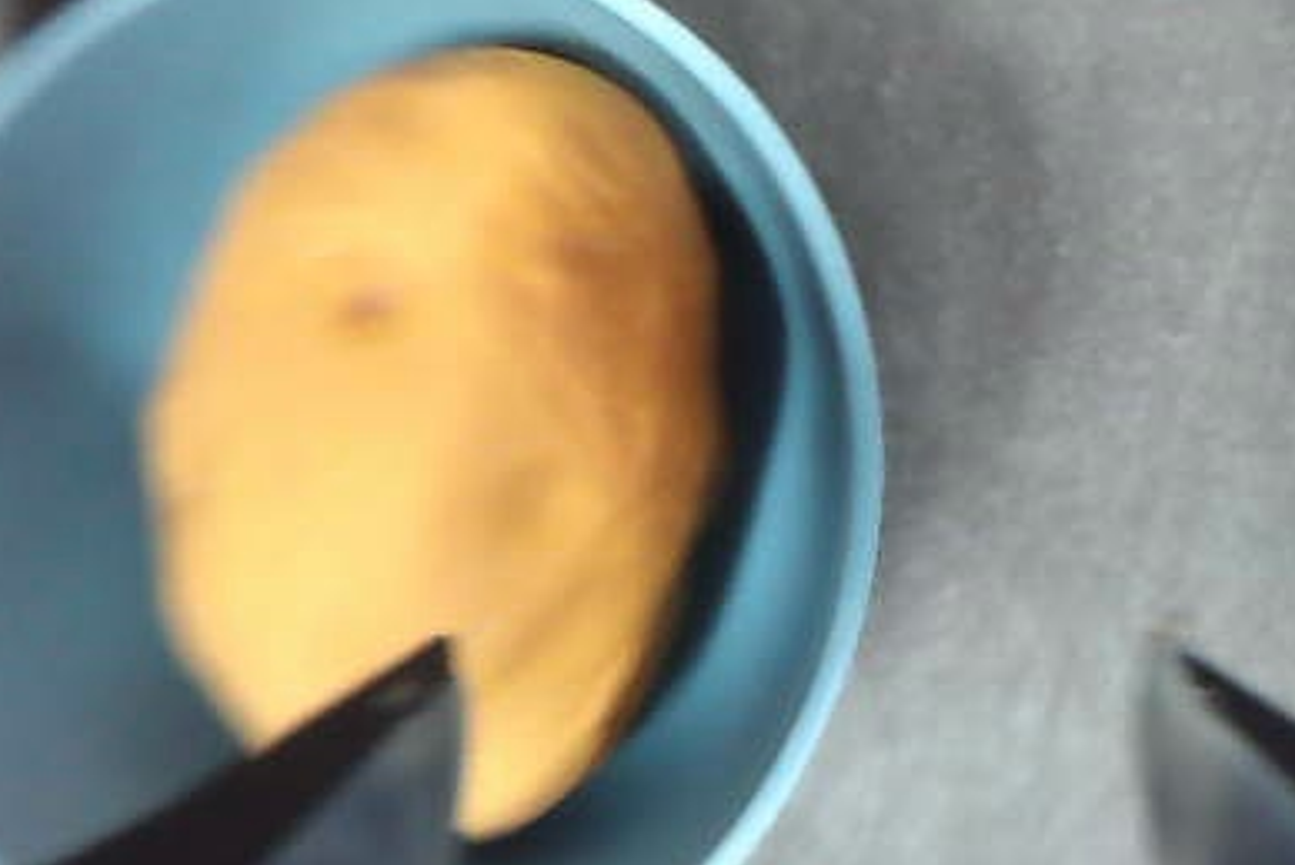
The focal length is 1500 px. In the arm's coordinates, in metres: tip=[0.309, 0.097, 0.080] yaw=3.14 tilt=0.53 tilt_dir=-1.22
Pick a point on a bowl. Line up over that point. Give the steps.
Bowl: at (846, 429)
Where the gripper would land: (844, 660)
Gap right in the picture ≈ -0.001 m
Gap up in the picture ≈ 0.025 m
Picture right, in the arm's axes = (cos(yaw), sin(yaw)) = (cos(3.14), sin(3.14)) = (-1.000, 0.002)
Picture up, in the arm's axes = (-sin(yaw), cos(yaw)) = (-0.002, -1.000)
Move = gap right × picture right + gap up × picture up = -0.001 × (-1.000, 0.002) + 0.025 × (-0.002, -1.000) = (0.001, -0.025) m
New position = tip + move = (0.309, 0.097) + (0.001, -0.025) = (0.310, 0.072) m
Distance to move = √(0.001² + (-0.025)²) = 0.025 m
Already lined up (within 0.02 m)? 0.025 ≥ 0.02, so no
